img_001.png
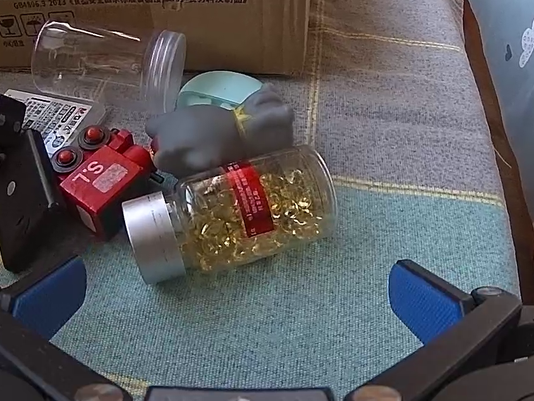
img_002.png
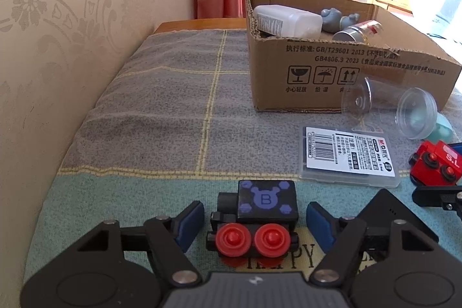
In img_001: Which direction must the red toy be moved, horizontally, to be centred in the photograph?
right

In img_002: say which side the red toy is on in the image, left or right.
right

